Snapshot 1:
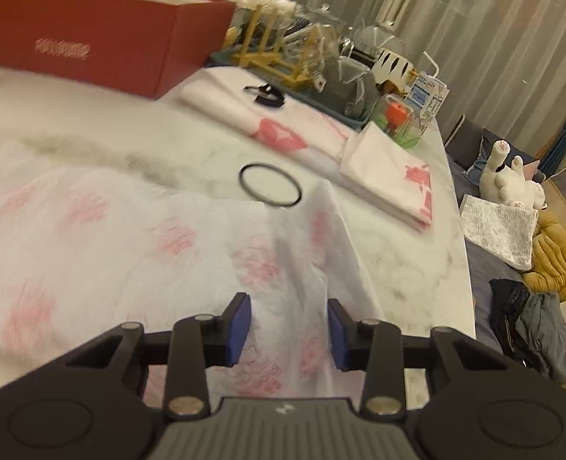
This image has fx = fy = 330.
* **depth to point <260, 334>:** 14.6 centimetres
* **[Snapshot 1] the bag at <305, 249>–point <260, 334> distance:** 6.5 centimetres
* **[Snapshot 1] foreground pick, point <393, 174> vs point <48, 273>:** point <48, 273>
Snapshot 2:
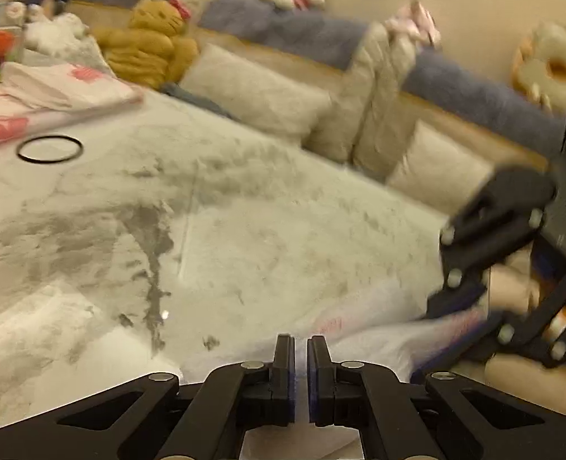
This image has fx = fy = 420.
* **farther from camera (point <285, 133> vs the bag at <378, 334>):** point <285, 133>
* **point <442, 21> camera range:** 136.6 centimetres
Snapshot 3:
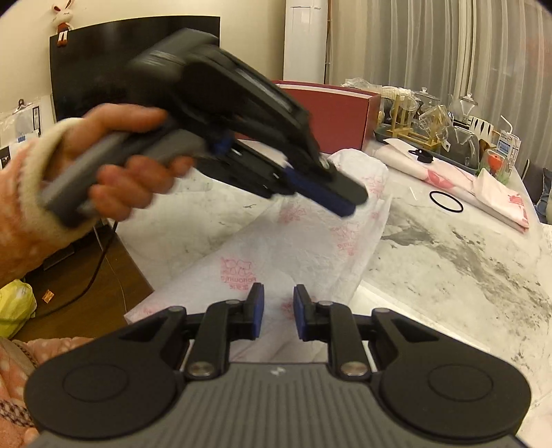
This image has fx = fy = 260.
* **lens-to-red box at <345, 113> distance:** 36.4 centimetres
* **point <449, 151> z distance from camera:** 44.3 centimetres
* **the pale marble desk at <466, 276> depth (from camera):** 19.2 centimetres
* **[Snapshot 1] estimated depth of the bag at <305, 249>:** 19.4 centimetres
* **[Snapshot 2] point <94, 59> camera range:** 126.3 centimetres
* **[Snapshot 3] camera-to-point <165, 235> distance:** 22.6 centimetres
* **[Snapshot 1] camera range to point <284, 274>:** 17.8 centimetres
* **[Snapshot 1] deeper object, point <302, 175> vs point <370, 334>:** point <302, 175>
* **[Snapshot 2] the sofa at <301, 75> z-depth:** 135.5 centimetres
